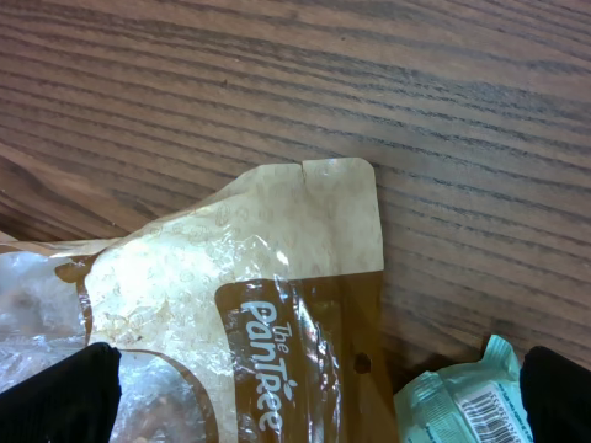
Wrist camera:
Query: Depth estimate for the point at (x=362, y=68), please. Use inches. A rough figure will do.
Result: 7 in.
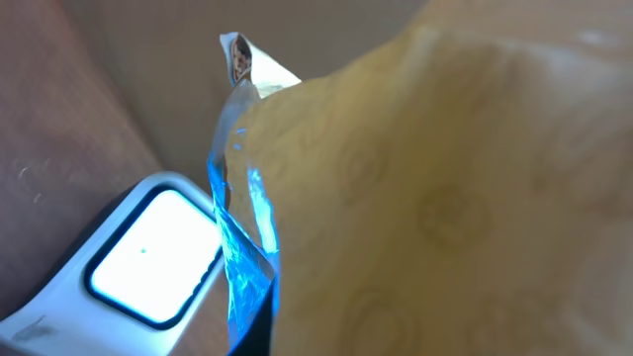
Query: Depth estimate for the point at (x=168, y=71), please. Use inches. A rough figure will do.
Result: 12 in.
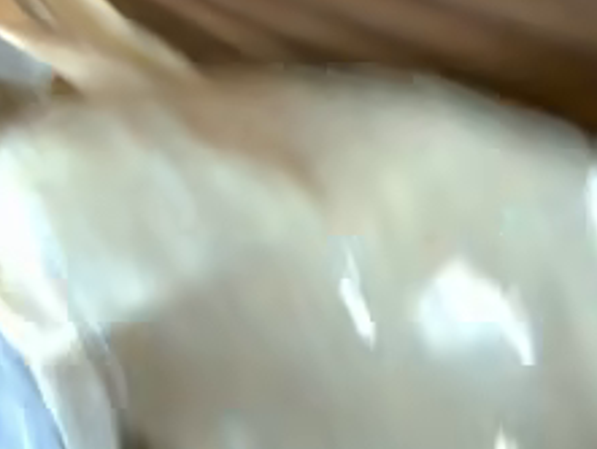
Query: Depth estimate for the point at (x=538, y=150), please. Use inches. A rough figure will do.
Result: 4 in.
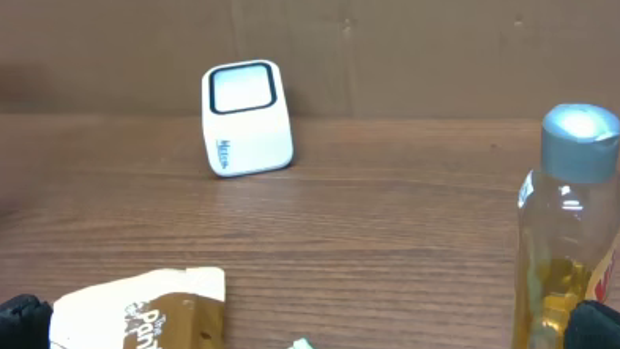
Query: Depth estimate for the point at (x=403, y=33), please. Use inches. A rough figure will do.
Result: 23 in.
